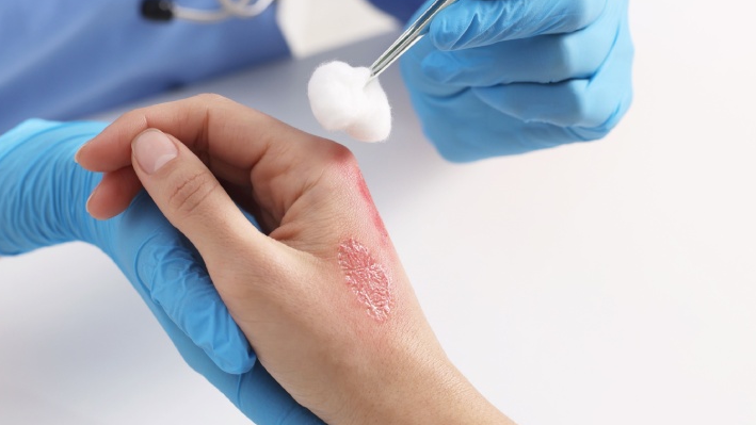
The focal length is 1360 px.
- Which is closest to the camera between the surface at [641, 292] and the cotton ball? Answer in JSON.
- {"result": "cotton ball"}
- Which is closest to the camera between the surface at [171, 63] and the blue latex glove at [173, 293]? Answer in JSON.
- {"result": "blue latex glove at [173, 293]"}
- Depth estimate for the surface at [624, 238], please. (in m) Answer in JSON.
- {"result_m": 0.590}
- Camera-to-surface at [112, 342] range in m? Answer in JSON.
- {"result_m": 0.551}
